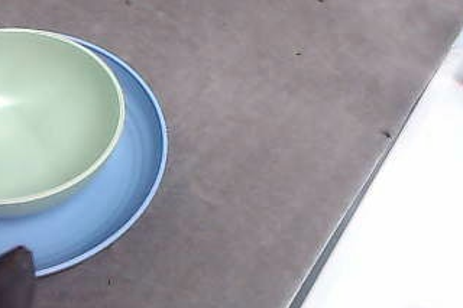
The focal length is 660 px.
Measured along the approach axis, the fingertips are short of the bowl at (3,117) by 33 centimeters.
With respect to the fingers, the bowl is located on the left.
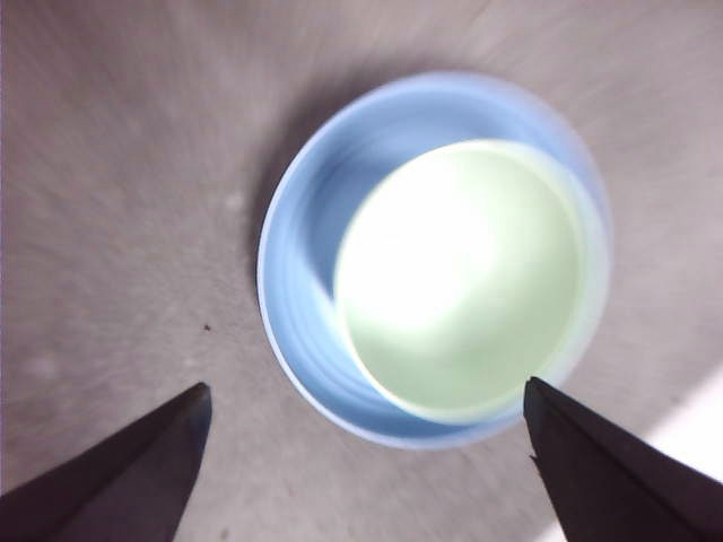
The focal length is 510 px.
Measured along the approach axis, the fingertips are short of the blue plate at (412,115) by 19 centimeters.
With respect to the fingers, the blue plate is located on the right.
